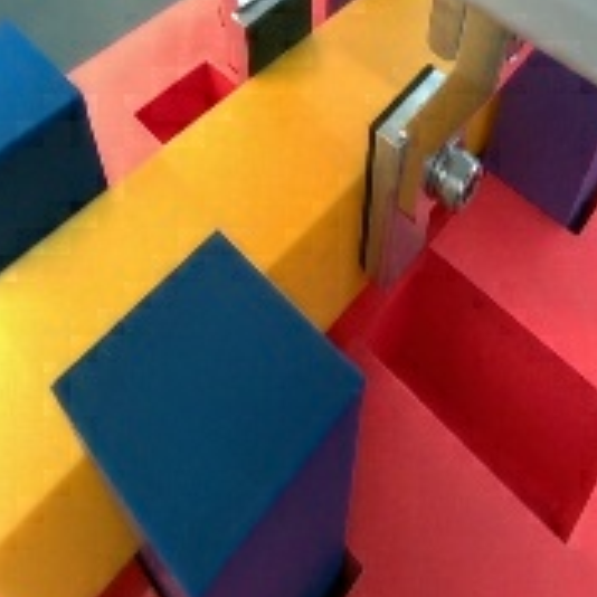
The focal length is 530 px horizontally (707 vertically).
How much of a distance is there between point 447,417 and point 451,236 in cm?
5.1

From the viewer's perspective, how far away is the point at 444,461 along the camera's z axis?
124 mm

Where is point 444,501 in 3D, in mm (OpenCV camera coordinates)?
(33, 35, 119)

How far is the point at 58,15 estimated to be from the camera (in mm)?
309

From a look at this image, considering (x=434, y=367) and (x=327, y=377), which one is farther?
(x=434, y=367)

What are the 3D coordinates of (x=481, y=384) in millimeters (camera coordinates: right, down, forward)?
(58, 20, 165)

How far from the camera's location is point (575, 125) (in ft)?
0.47

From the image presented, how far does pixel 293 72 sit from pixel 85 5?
240 millimetres

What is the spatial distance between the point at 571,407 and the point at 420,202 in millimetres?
66

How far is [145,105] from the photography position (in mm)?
188

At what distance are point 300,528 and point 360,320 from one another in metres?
0.09

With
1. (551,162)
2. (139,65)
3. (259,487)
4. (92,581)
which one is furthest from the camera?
(139,65)

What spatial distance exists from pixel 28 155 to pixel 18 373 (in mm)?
30

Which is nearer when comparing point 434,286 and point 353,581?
point 353,581

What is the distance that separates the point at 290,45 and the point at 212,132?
33mm

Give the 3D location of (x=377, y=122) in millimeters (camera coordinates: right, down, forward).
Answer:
(16, -28, 109)

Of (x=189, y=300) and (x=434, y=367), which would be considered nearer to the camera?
(x=189, y=300)

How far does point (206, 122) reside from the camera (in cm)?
12.1

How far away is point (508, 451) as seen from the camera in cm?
16.9

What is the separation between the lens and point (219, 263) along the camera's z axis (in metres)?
0.08

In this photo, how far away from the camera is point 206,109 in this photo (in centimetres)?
21.0

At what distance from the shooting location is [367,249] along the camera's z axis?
0.418ft

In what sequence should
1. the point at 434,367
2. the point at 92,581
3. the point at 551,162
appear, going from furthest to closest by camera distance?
the point at 434,367 → the point at 551,162 → the point at 92,581
